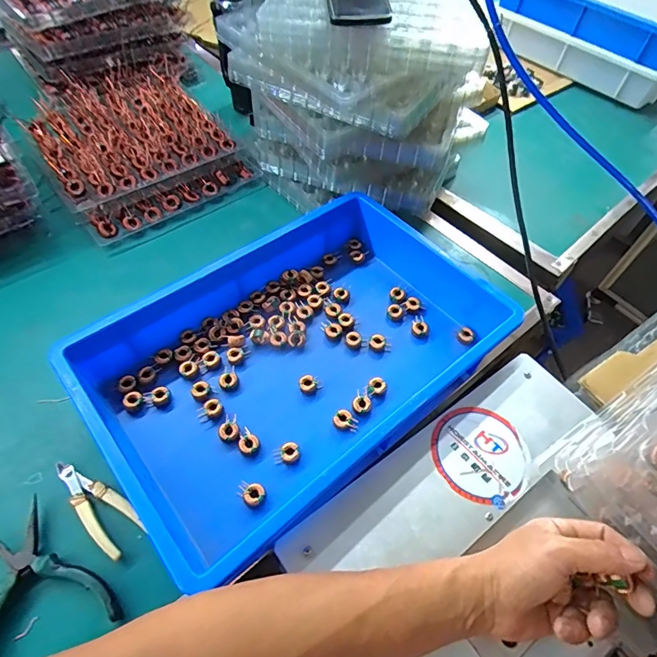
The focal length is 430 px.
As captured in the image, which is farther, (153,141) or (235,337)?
(153,141)

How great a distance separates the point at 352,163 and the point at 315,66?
0.435 feet

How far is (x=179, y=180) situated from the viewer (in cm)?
68.7

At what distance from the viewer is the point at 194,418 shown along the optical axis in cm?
47.6

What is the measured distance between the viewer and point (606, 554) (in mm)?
309

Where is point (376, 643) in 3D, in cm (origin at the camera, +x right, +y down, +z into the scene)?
(3.4, 22.1, 30.4)

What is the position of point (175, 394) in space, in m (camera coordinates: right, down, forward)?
(-0.173, 0.074, 0.491)

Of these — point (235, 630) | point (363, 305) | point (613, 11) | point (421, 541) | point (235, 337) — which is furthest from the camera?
point (613, 11)

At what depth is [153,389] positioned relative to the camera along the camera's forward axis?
486 mm

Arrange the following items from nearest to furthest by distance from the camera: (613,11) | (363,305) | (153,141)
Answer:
(363,305) → (153,141) → (613,11)

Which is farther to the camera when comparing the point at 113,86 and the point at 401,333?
the point at 113,86

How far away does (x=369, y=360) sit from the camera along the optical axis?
53.6 cm

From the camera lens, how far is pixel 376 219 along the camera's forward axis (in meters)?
0.616

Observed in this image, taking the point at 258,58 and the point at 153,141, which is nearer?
the point at 258,58

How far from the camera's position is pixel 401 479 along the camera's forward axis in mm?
418

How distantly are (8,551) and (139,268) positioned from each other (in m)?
0.387

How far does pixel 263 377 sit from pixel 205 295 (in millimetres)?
121

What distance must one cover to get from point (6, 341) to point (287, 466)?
0.383 meters

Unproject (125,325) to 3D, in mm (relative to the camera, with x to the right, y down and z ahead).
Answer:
(-219, -4, 469)

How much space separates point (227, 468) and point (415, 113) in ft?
1.616

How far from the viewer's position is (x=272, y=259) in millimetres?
559

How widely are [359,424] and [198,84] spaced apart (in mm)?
799

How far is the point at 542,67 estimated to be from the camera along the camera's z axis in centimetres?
100.9
